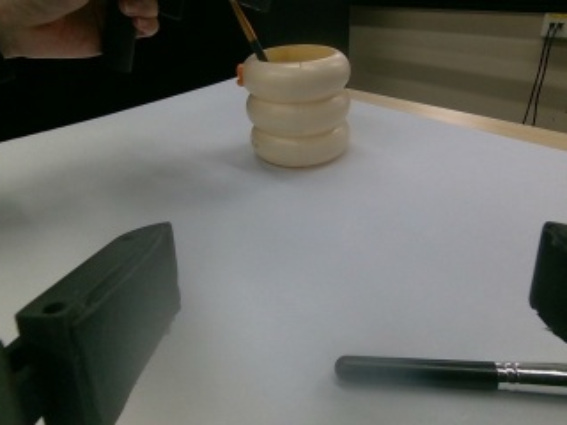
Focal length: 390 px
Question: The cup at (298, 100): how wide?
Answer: The estimated width of the cup at (298, 100) is 95mm.

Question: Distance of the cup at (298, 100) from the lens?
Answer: The scene depth at the cup at (298, 100) is 336mm.

